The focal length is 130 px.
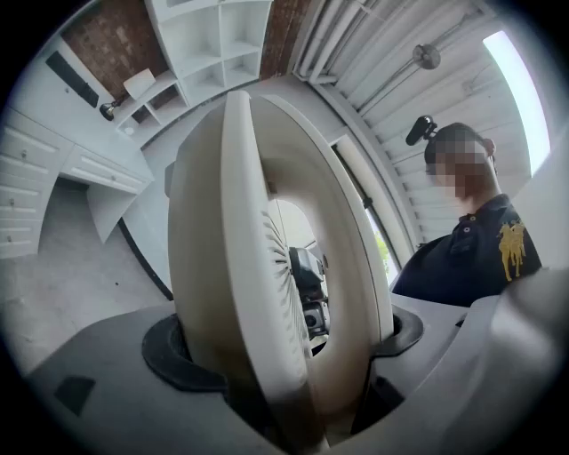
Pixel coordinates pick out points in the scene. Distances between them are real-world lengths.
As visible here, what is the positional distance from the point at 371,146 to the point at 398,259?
2.176m

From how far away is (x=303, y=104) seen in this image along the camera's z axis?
1.354m

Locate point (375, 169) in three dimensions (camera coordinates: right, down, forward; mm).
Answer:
(1246, -839, 1627)

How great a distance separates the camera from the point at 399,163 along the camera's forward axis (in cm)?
152.2

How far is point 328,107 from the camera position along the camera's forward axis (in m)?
1.425

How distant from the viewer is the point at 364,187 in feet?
6.413

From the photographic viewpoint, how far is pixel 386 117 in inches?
47.87

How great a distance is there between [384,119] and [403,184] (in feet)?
3.299

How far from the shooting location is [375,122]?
1.364 meters

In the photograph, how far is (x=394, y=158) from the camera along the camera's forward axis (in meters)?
1.536

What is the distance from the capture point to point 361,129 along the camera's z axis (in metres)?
1.411

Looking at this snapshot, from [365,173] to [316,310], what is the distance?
84.06 inches

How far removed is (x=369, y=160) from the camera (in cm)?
160.2

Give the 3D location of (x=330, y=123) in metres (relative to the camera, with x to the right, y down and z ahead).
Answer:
(0.553, -1.370, 1.449)

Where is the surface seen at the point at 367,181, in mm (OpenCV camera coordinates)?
(1217, -712, 1823)
